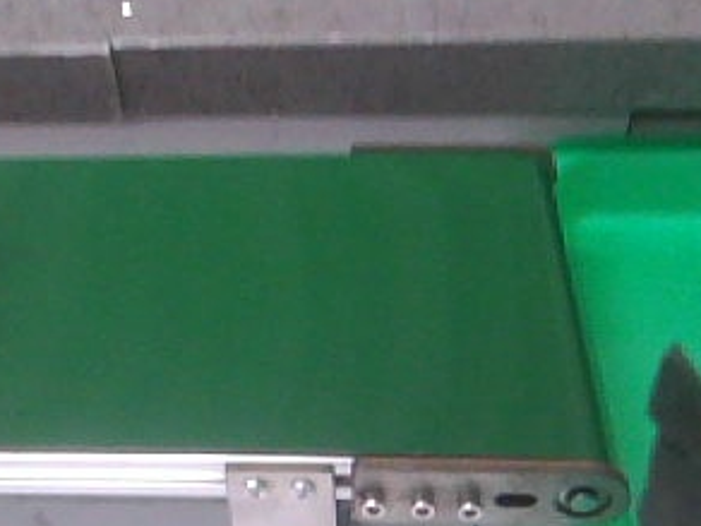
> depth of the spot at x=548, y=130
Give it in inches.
The depth is 20.8 inches.
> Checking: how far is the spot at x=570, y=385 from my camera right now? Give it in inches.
I'd estimate 15.3 inches.
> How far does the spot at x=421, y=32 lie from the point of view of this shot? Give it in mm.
Roughly 493 millimetres from the viewpoint.
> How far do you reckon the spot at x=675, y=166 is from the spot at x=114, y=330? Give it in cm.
The distance is about 26.3 centimetres.
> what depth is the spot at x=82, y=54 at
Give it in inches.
I'd estimate 19.2 inches.
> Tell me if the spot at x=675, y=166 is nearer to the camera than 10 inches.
no
